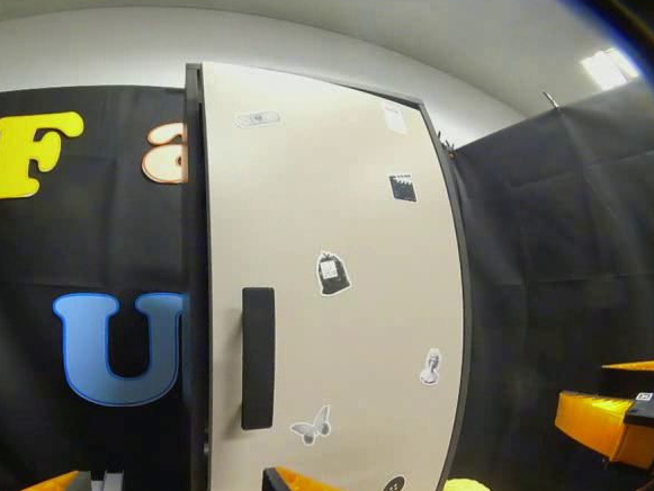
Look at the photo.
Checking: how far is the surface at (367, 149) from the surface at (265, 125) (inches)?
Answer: approximately 6 inches
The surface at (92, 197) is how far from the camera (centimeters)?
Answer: approximately 72 centimeters
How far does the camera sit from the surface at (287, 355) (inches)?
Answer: approximately 14 inches
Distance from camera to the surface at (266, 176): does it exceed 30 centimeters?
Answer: yep
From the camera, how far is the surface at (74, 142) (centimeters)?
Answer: approximately 74 centimeters
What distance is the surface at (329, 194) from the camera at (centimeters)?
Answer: approximately 43 centimeters
